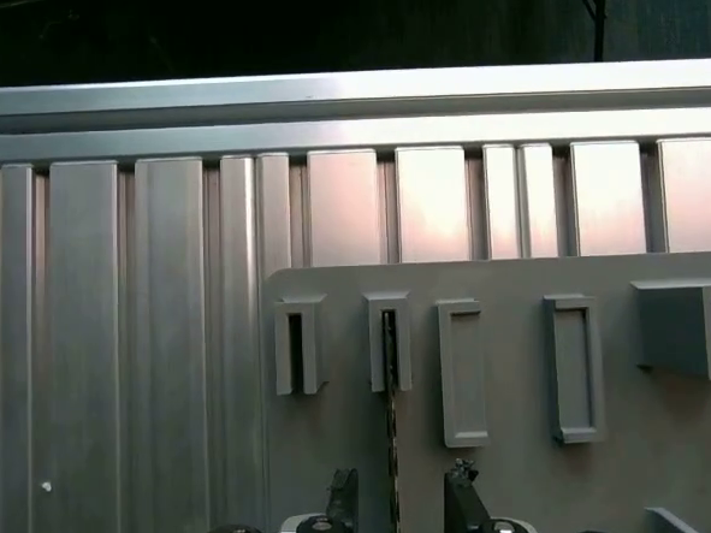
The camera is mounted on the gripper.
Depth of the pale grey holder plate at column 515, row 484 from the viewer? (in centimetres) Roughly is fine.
20

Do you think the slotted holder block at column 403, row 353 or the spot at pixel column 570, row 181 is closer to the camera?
slotted holder block at column 403, row 353

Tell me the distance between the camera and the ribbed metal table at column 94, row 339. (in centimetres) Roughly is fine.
21

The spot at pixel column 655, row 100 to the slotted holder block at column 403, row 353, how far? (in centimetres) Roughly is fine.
16

